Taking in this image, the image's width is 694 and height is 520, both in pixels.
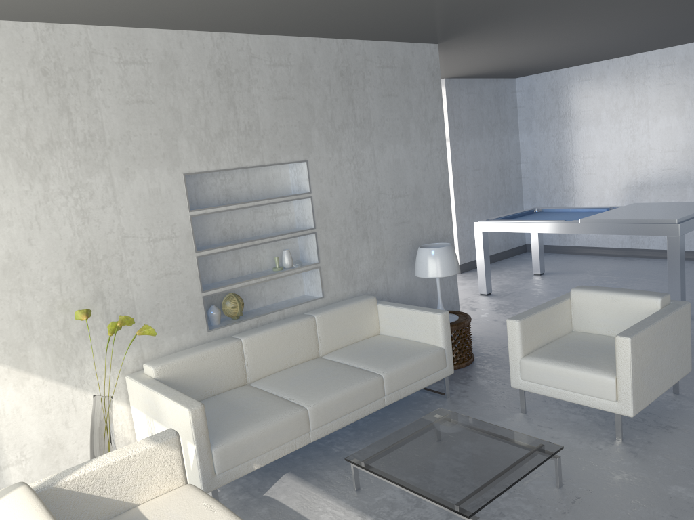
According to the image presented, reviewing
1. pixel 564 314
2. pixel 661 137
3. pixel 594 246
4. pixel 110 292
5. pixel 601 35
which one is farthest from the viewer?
pixel 594 246

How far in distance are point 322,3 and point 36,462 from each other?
2881mm

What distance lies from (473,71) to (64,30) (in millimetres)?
5096

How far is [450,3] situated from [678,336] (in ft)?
7.79

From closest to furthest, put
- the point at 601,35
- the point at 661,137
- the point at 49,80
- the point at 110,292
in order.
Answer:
the point at 49,80
the point at 110,292
the point at 601,35
the point at 661,137

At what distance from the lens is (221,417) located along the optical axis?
3.18m

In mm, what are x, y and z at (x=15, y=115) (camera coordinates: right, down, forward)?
(-1650, -720, 2990)

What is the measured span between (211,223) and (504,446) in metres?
2.27

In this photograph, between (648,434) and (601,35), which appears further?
(601,35)

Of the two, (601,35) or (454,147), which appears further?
(454,147)

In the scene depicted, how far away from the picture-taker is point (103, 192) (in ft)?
10.8

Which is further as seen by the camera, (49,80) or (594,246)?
(594,246)

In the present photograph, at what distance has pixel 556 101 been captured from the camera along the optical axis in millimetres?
8106

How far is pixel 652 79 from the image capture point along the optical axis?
7138 mm

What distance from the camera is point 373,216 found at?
4616 millimetres

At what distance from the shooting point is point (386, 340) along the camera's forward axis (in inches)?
165

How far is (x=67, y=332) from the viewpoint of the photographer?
10.5 feet

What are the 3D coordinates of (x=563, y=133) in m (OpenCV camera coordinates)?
(2.92, -1.71, 8.11)

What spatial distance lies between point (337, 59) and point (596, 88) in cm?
473

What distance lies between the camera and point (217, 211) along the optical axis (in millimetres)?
3743

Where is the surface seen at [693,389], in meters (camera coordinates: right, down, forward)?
(2.16, 0.81, 3.75)

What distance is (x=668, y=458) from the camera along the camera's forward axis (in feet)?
9.88

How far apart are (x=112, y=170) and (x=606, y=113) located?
253 inches
